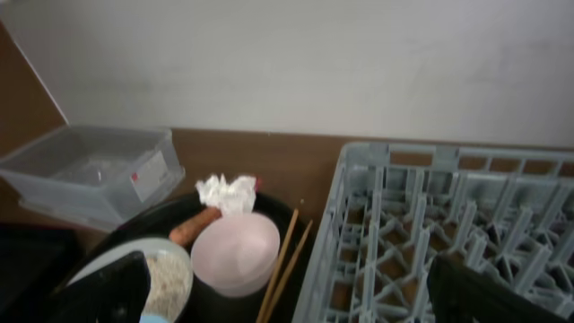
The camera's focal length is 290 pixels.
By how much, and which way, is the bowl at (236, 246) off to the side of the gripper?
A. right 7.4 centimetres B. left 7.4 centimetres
B
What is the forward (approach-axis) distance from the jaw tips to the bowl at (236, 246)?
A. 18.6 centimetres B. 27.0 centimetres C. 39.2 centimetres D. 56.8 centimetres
B
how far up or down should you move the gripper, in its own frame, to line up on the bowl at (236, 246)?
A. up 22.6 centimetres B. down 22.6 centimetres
B
